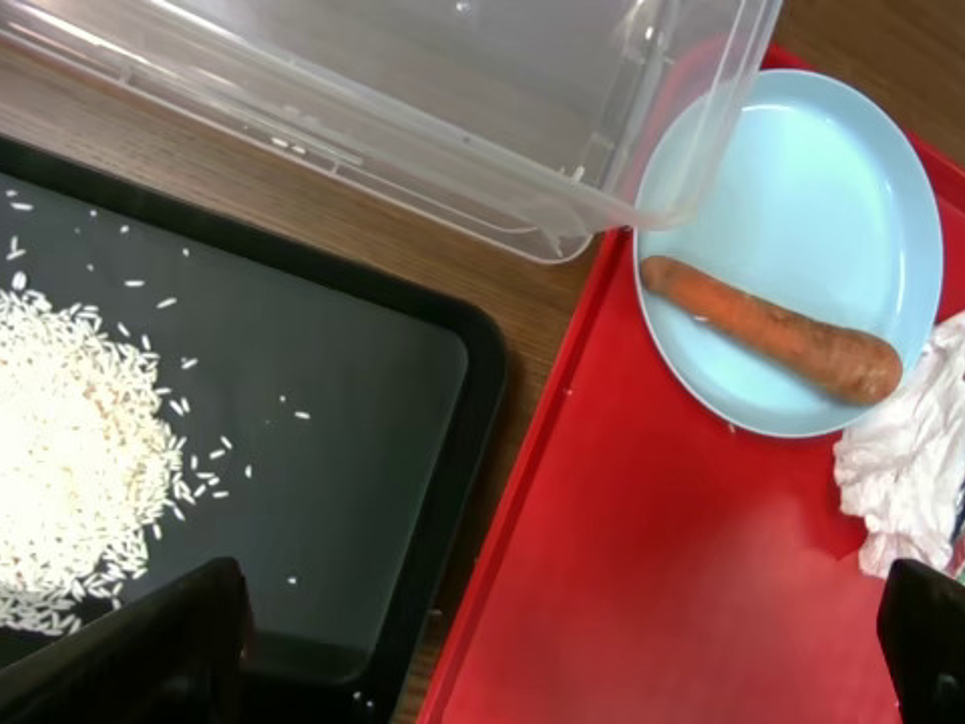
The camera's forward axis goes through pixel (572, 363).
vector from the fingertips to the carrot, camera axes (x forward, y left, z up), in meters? (0.223, -0.134, 0.035)
